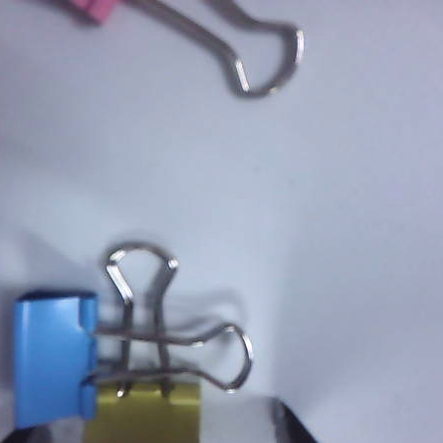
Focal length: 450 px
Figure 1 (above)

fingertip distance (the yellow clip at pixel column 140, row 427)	0.2 in
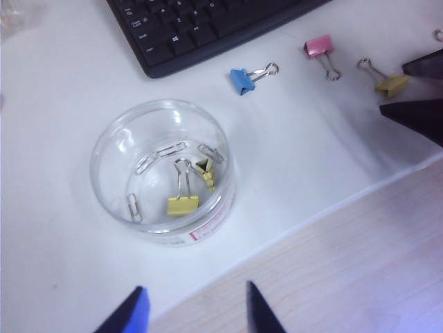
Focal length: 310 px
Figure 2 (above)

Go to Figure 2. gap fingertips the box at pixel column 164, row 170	7.9 in
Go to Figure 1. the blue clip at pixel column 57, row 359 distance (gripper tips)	1.0 in
